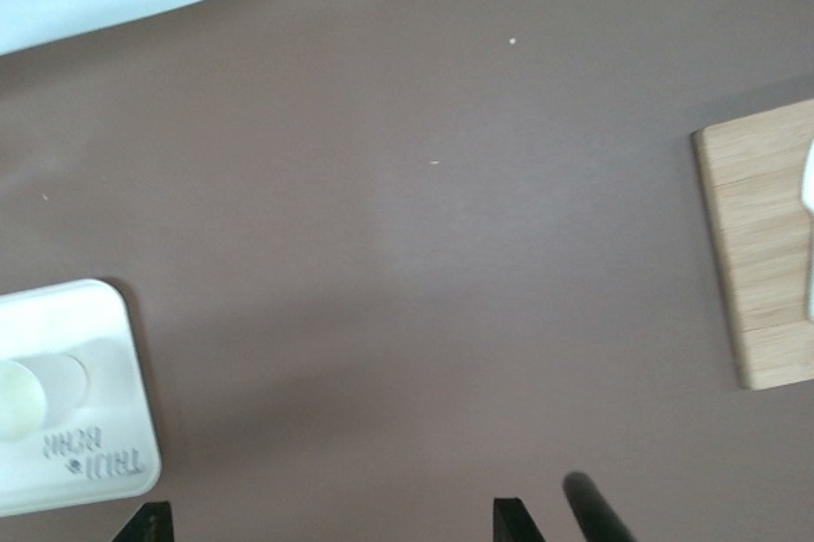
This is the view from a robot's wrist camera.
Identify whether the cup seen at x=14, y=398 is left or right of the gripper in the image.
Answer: left
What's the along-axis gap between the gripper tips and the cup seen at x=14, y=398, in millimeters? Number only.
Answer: 307
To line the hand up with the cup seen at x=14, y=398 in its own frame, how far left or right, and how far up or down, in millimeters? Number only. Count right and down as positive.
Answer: -296, 53
